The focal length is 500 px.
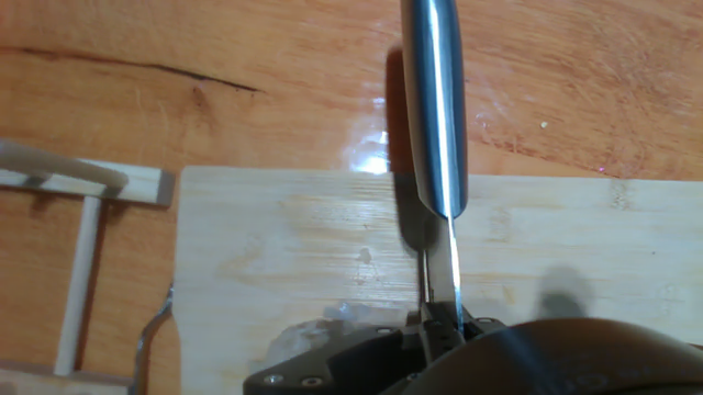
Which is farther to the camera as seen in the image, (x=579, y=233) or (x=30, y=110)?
(x=30, y=110)

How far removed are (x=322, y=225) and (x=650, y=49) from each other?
0.22m

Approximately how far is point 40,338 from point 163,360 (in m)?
0.07

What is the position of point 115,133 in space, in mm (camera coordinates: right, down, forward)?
(-144, -39, 297)

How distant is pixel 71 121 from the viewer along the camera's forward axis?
0.977 feet

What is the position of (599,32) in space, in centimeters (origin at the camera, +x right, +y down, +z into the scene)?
(14.3, -10.0, 29.8)

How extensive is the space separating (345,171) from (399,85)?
0.215ft

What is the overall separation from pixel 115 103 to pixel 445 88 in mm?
216

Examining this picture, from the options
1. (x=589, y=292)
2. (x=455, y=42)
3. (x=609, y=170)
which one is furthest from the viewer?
(x=609, y=170)

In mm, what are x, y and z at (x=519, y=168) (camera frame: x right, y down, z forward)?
(93, -18, 290)

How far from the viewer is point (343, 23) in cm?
30.1

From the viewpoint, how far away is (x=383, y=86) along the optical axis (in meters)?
0.30

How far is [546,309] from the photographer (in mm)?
263

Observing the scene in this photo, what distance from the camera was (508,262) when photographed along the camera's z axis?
0.872 ft

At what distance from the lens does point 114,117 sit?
298 mm

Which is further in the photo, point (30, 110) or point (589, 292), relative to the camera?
point (30, 110)

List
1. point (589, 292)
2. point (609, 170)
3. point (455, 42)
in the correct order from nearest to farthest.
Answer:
1. point (455, 42)
2. point (589, 292)
3. point (609, 170)

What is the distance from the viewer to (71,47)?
0.30 metres

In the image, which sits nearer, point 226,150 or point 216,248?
point 216,248

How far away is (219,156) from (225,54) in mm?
62

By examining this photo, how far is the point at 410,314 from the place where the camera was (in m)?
0.26

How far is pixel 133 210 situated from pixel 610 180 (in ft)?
0.88

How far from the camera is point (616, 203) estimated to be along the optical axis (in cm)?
26.7
